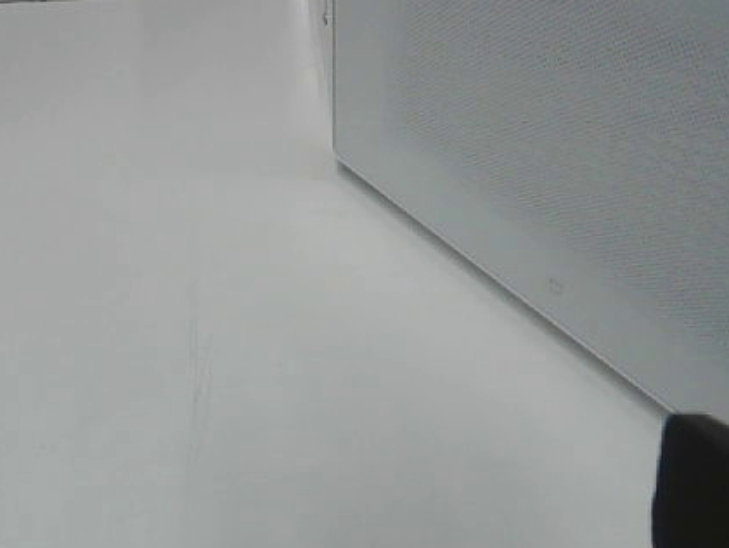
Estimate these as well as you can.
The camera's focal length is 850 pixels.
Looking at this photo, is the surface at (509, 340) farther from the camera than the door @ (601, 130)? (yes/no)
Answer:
Yes.
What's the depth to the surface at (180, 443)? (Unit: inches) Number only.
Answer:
16.7
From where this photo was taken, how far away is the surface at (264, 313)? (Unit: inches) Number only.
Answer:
18.9
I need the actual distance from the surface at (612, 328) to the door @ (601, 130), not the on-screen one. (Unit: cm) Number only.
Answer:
10.9
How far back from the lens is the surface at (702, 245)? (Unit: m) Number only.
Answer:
0.356
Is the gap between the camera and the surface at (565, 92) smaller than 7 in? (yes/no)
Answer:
No.
